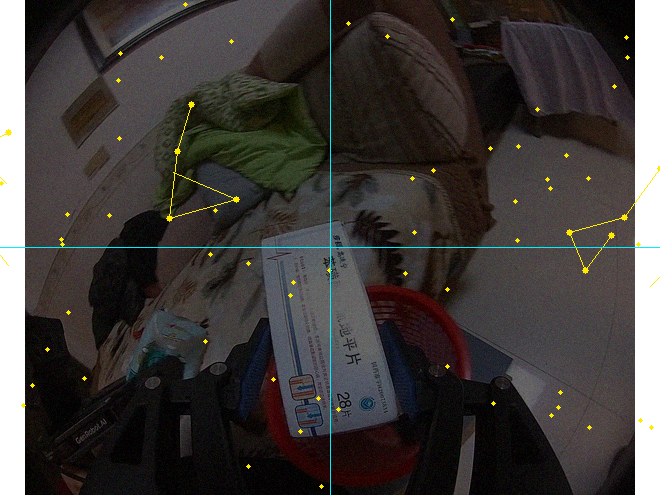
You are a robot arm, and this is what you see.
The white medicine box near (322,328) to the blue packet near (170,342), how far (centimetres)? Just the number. 12.4
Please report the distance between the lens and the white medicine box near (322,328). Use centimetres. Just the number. 10.5
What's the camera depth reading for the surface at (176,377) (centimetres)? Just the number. 13.7
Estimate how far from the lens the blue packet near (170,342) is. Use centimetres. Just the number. 14.1
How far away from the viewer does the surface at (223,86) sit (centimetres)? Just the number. 67.5
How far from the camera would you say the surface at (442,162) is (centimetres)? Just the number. 38.0
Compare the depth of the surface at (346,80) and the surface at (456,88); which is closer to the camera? surface at (456,88)
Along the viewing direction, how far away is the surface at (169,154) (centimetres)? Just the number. 70.6
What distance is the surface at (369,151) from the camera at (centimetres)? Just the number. 51.4
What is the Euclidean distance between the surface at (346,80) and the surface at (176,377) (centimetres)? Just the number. 60.8
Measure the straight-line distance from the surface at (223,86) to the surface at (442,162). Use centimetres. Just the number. 87.3
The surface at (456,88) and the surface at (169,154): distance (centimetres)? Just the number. 96.1
